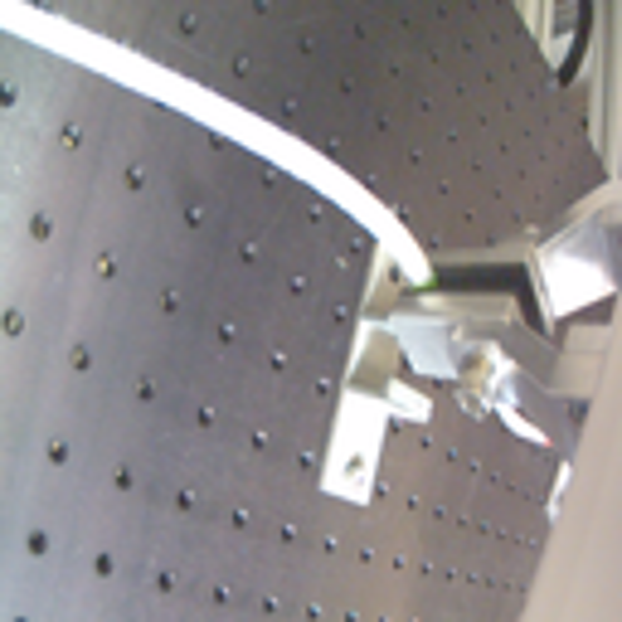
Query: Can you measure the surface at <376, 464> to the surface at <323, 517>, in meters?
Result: 0.035 meters
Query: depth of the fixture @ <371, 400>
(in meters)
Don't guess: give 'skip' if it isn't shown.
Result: 0.212 meters
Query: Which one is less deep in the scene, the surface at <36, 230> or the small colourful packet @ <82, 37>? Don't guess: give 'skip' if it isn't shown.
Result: skip
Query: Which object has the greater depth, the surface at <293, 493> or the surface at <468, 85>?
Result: The surface at <468, 85>
